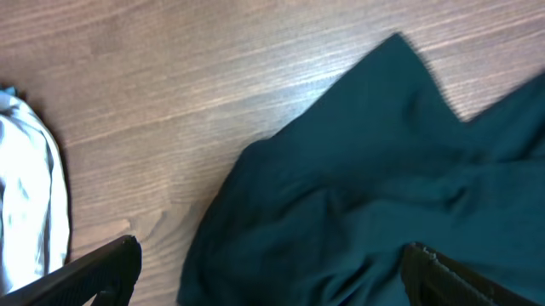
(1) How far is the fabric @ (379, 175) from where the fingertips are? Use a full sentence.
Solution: The fabric @ (379, 175) lies roughly 202mm from the fingertips.
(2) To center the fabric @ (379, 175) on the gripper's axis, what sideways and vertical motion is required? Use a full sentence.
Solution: Aligning the claw with the fabric @ (379, 175) in gripper coordinates takes 103mm right and 65mm down.
